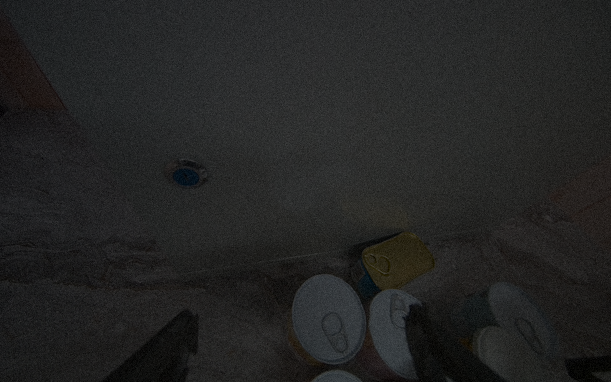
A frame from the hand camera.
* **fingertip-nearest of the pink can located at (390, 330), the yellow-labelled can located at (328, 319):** yellow-labelled can
